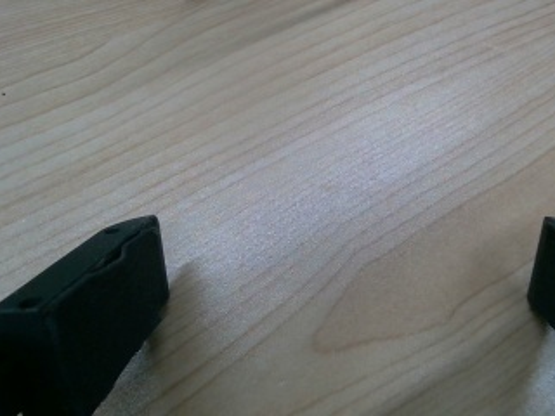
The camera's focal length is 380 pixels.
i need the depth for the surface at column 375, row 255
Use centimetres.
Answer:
It's roughly 10.0 centimetres from the lens.
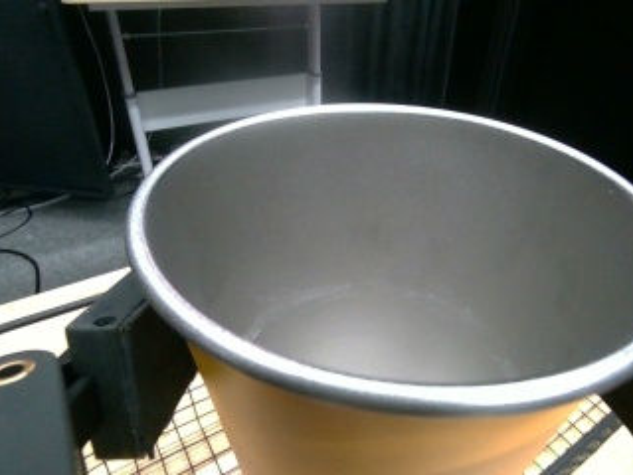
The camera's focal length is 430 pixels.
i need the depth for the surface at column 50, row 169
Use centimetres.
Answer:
It's roughly 145.4 centimetres from the lens.
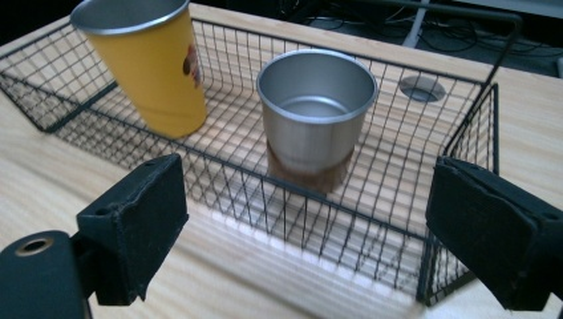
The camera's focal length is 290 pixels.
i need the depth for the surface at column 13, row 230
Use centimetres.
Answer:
It's roughly 22.2 centimetres from the lens.
